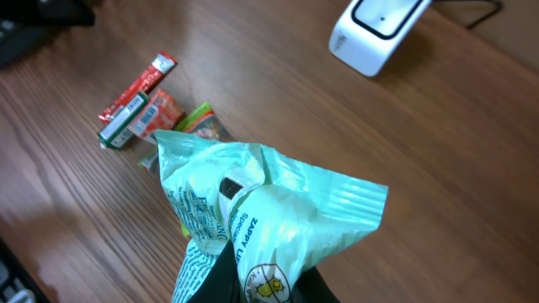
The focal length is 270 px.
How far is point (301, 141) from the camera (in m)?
0.41
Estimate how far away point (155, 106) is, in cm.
38.8
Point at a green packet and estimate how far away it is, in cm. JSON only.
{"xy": [289, 230], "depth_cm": 7.3}
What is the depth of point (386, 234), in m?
0.38
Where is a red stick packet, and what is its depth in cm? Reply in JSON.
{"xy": [163, 63], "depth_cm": 45.1}
